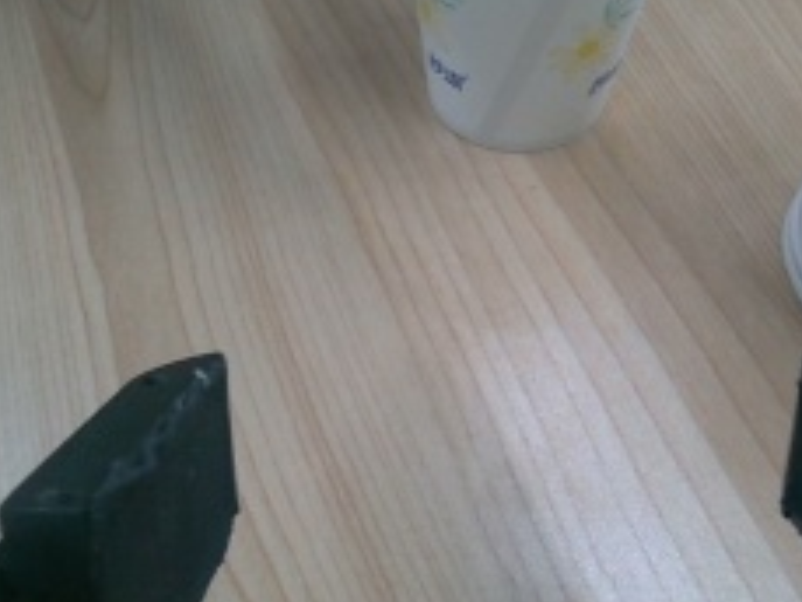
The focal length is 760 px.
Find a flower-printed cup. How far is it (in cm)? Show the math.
Location: (537, 29)
Edges: (422, 42), (628, 42)
Span in pixels = 628 - 422 = 206 px
Real span ≈ 5.2 cm
Depth = focal length × real span / span in pixels = 760 × 5.2 / 206 = 19.2 cm
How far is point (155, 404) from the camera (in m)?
0.082
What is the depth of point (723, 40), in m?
0.239
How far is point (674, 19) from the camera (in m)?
0.244
